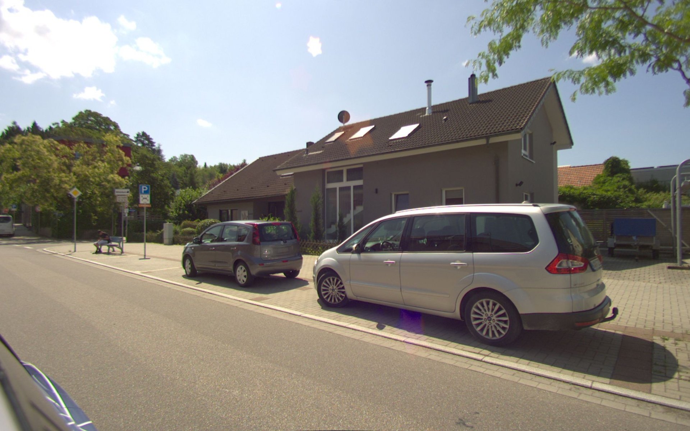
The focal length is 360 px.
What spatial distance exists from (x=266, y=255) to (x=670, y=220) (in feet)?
52.4

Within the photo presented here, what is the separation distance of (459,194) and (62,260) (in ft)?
58.8

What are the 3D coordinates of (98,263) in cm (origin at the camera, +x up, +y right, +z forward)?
(-193, -973, 1447)

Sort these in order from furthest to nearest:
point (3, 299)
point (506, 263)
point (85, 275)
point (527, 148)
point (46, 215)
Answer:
point (46, 215) → point (527, 148) → point (85, 275) → point (3, 299) → point (506, 263)

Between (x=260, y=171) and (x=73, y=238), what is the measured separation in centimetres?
1902

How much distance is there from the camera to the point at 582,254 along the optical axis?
3.90 metres

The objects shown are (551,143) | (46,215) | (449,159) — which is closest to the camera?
(449,159)

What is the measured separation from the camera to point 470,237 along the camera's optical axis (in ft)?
15.2

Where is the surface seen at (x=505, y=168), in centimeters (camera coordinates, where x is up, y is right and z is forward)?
(171, 642, 1384)

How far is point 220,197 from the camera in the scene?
27.4 meters

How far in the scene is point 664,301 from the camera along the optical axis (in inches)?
251

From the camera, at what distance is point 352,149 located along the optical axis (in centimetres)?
1937

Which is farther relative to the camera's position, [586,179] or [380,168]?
[586,179]

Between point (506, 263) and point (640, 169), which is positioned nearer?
point (506, 263)

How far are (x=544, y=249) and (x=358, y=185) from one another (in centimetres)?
1504

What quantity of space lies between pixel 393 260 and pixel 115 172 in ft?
139

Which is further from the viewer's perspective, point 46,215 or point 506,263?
point 46,215

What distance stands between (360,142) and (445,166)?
5.91m

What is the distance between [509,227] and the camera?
4.39 m

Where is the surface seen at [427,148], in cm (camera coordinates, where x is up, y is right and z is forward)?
(265, 365, 1495)

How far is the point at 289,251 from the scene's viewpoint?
28.5ft

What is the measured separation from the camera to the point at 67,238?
32782 millimetres

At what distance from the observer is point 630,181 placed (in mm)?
33302
